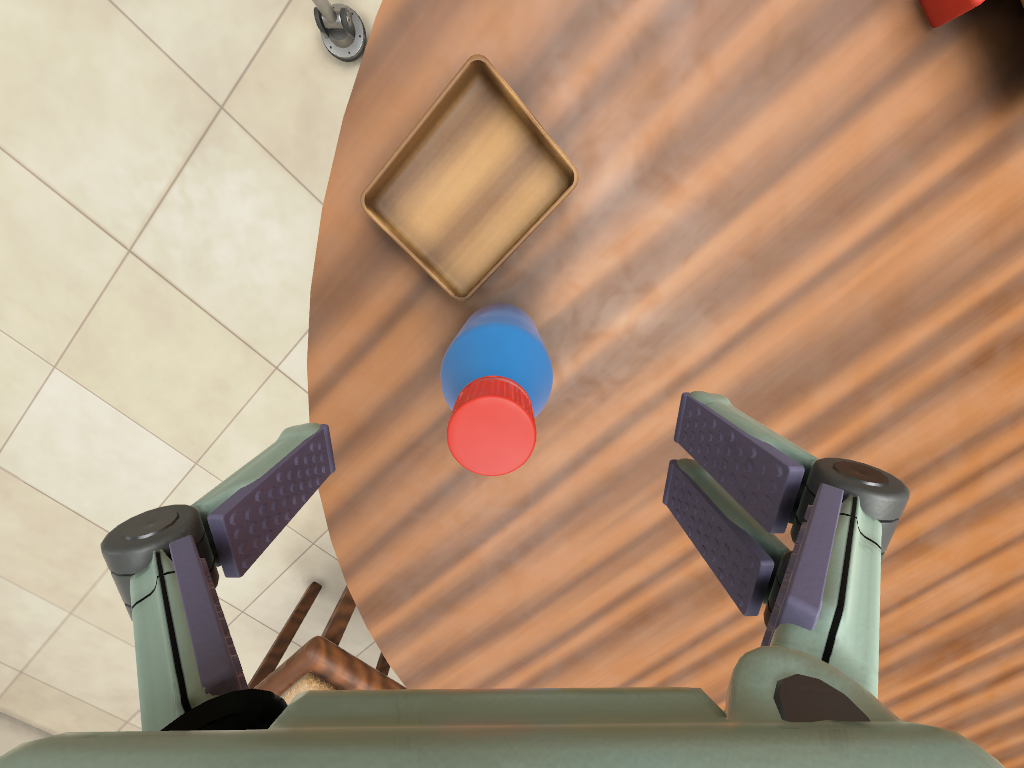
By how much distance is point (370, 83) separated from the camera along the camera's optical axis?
0.225 meters

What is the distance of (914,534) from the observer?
344 mm

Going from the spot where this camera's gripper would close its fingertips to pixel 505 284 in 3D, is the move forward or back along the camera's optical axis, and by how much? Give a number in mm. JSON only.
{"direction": "forward", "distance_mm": 137}

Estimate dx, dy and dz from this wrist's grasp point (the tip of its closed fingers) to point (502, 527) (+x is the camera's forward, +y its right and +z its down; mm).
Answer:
(207, -6, 111)

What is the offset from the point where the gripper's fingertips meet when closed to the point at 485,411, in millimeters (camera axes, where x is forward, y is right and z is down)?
(-6, -6, -13)

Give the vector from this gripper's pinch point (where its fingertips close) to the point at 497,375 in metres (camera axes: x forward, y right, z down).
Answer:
(0.020, -0.003, -0.026)

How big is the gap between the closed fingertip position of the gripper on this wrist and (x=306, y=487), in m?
0.064

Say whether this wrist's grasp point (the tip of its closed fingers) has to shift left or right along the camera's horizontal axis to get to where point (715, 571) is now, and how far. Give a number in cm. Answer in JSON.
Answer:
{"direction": "right", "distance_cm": 6.1}

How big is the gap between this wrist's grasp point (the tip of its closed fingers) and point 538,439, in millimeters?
181

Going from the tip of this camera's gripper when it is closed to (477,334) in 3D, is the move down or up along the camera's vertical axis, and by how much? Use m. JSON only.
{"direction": "up", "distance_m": 0.047}

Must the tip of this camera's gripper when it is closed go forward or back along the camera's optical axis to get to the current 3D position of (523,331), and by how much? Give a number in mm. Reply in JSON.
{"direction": "forward", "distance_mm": 51}

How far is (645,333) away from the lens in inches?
10.95

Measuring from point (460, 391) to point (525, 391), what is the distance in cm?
2.9

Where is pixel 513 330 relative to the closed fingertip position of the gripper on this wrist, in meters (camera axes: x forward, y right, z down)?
(0.047, 0.004, -0.049)

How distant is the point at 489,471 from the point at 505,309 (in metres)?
0.129

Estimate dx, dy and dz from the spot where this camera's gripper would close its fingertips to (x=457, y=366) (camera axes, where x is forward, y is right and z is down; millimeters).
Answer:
(37, -22, -31)

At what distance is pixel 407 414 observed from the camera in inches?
11.72

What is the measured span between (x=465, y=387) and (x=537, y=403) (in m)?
0.040

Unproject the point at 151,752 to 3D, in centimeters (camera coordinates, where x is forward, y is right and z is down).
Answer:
(2.8, -2.9, 2.9)

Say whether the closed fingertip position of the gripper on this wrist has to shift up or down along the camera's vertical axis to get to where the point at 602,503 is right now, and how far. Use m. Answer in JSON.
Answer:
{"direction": "down", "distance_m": 0.086}
